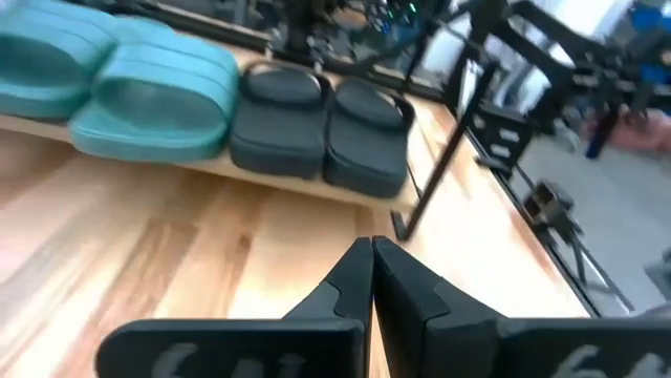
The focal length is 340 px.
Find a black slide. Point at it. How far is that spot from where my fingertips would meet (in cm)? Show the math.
Where the fingertips would meet: at (370, 252), depth ≈ 11.0 cm
Black slide: at (278, 134), depth ≈ 26.8 cm
Ahead = object depth - fingertip depth = 26.8 - 11.0 = 15.8 cm
Right of the fingertips ≈ -5.7 cm
Down from the fingertips ≈ -6.5 cm
Total distance = √(ahead² + right² + down²) = √(15.8² + (-5.7)² + (-6.5)²) = 18.0 cm
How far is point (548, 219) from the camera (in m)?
0.404
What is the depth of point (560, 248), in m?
0.390
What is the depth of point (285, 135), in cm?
26.9
